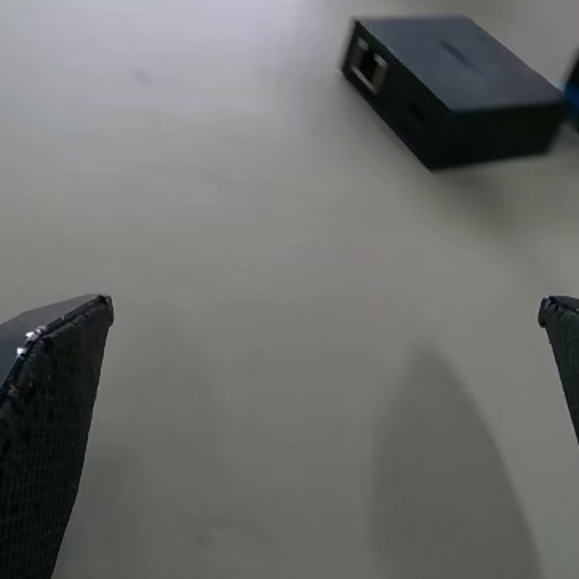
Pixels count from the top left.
the small black box - width: 6.5 cm
